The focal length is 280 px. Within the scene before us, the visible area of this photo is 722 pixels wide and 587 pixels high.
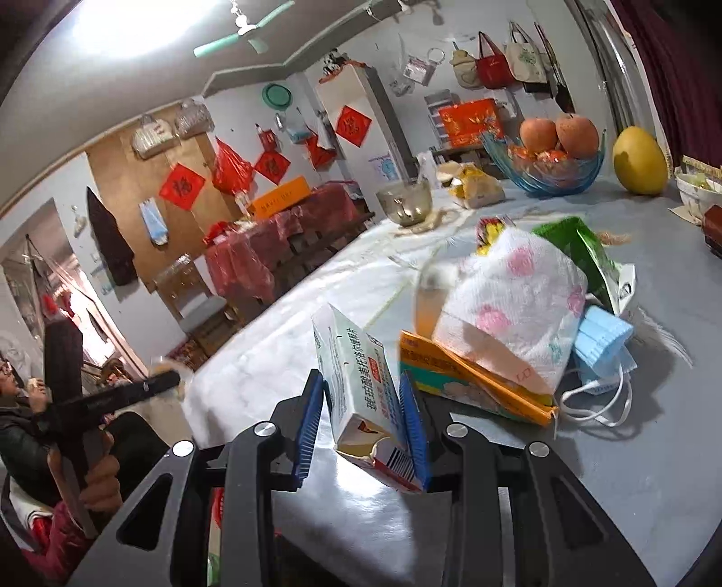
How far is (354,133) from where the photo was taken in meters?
2.20

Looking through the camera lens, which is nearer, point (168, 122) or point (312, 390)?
point (312, 390)

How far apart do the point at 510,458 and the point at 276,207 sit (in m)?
1.72

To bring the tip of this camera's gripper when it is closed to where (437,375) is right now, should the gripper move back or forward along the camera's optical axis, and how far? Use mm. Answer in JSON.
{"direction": "forward", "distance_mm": 27}

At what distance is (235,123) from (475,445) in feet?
9.59

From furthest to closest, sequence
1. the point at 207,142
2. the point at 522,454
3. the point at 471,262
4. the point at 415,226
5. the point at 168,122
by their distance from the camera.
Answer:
the point at 207,142 → the point at 168,122 → the point at 415,226 → the point at 471,262 → the point at 522,454

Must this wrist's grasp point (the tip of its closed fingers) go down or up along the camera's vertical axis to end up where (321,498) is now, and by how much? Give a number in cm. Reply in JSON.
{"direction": "down", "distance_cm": 7.7}

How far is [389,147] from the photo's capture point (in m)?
2.14

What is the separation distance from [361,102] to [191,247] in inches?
74.61

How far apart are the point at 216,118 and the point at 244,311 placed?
184.8cm

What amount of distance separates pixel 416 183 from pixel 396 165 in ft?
6.57

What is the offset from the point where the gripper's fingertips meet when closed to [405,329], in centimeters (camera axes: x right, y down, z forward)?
(3.7, -1.7, 11.8)

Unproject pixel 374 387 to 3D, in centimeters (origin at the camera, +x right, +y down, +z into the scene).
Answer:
(0.4, 3.0, 10.3)

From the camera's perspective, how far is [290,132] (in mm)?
2465

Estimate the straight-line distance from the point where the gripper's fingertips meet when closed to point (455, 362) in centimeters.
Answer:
5.2

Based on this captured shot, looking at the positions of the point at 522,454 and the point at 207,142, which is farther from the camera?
the point at 207,142

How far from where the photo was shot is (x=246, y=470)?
0.182ft

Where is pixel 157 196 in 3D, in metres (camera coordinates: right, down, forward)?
(-1.637, -0.886, 1.632)

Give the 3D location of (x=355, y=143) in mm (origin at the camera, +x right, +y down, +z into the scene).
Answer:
(-73, -1528, 2267)

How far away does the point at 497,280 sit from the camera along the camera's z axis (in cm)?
13.9

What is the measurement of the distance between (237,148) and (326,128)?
0.93 meters

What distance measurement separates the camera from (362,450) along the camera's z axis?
0.266ft

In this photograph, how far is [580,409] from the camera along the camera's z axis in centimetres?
11.3

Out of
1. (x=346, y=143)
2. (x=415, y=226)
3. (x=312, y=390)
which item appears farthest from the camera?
(x=346, y=143)

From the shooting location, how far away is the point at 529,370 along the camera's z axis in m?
0.12

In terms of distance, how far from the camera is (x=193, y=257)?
6.348ft

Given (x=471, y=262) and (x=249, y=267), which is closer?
(x=471, y=262)
